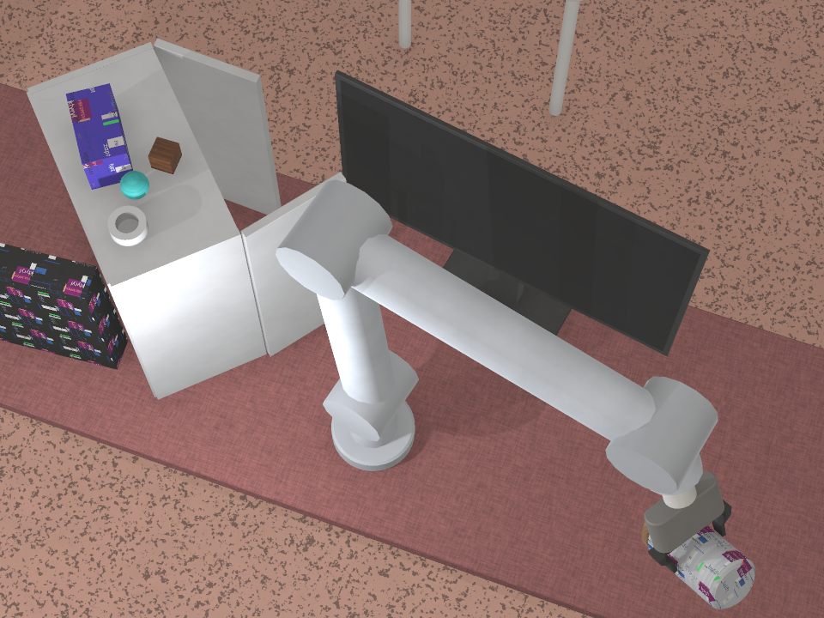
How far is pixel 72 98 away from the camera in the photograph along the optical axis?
2131 mm

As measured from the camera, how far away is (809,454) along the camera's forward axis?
245.0cm

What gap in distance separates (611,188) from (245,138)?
3.970 feet

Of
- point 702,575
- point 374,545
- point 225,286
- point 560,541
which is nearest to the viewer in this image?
point 702,575

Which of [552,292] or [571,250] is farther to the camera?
[552,292]

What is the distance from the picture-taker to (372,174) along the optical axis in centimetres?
238.5

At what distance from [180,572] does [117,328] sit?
30.09 inches

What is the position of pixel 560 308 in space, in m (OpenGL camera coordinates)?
(0.244, 0.001, -2.541)

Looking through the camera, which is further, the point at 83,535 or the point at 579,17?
the point at 579,17

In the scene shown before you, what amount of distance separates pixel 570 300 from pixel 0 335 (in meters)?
0.916

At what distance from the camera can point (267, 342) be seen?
2.464 metres

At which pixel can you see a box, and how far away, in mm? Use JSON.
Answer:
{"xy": [99, 136], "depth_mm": 2107}

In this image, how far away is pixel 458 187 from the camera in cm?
227.2

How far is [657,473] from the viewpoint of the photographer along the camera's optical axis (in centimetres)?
188.7

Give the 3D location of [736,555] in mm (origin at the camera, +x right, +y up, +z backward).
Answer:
(420, -320, -2013)

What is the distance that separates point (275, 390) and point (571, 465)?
487 millimetres

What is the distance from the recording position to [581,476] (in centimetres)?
243.4

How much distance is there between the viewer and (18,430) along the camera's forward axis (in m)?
3.158
